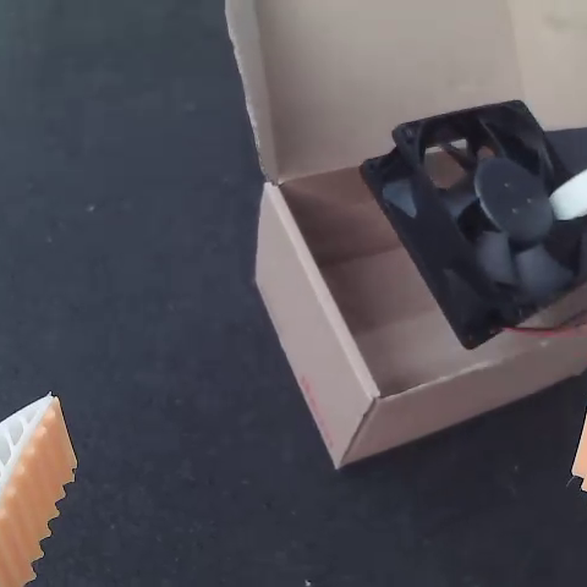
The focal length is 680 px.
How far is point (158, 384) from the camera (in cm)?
35.9
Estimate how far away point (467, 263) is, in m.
0.268
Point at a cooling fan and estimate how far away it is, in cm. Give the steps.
Position in the image: (483, 235)
Edges: (433, 117), (544, 306)
Apparent span = √((544 - 433)² + (306 - 117)²) = 219 px
Actual span ≈ 9.5 cm
Distance from the camera = focal length · actual span / apparent span = 680 · 9.5 / 219 = 29.5 cm
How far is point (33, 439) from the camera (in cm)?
11.0
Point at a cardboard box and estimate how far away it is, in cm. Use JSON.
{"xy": [336, 72], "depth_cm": 32.5}
